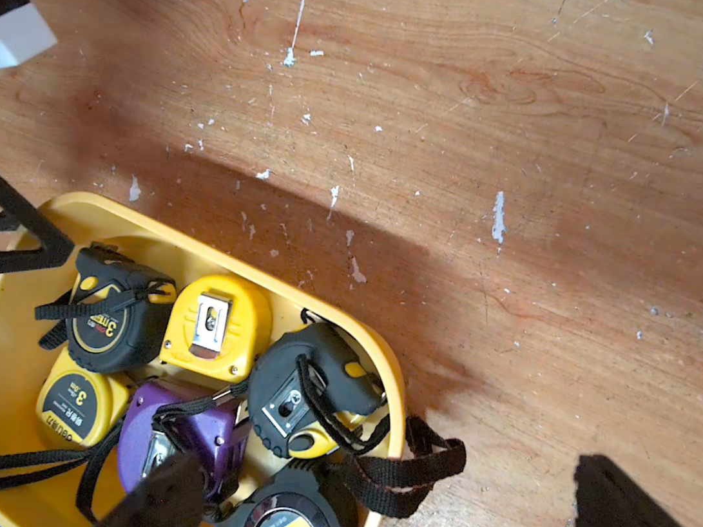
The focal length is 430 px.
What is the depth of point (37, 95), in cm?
34.4
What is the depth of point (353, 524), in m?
0.217
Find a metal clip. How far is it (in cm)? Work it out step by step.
Position in the image: (211, 326)
Opposite edges: (208, 350), (215, 297)
Apparent size = √((215 − 208)² + (350 − 297)²) = 53 px
Actual size ≈ 2.8 cm
Depth = focal length × actual size / apparent size = 430 × 2.8 / 53 = 22.7 cm
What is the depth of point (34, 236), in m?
0.243
